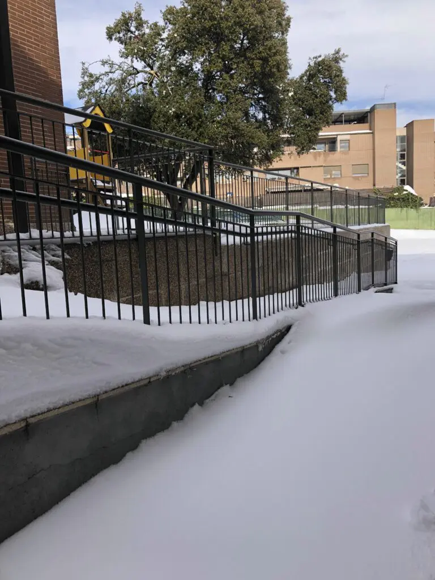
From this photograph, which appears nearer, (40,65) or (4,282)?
(4,282)

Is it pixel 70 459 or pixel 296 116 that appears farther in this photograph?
pixel 296 116

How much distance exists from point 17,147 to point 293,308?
11.9 feet

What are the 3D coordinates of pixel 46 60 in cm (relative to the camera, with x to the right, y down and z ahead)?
(-338, -452, 916)

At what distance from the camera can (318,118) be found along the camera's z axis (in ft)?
64.7

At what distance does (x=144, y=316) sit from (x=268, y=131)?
16051 millimetres

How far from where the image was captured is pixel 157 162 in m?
8.50

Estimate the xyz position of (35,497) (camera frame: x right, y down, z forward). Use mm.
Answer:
(-927, 1060, 2371)

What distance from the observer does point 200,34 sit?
658 inches

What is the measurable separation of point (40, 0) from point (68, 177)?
6.18 meters

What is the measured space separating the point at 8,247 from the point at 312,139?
17338 millimetres

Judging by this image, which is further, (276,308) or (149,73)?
(149,73)

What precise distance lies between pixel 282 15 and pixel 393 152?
41.3m

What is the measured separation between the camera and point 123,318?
140 inches

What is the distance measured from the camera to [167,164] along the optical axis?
6906 millimetres

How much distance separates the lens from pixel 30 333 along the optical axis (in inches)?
98.3

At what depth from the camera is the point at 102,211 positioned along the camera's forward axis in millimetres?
3963

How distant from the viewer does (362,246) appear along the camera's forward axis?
10578 millimetres

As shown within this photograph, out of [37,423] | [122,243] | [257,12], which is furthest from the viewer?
[257,12]

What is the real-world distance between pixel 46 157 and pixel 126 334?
1.16 m

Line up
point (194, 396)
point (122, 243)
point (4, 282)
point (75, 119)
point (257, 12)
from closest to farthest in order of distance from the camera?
1. point (194, 396)
2. point (4, 282)
3. point (122, 243)
4. point (75, 119)
5. point (257, 12)

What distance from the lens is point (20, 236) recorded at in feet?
15.7

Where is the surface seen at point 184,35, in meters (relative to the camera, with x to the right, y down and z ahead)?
(-1.17, -9.14, 16.67)
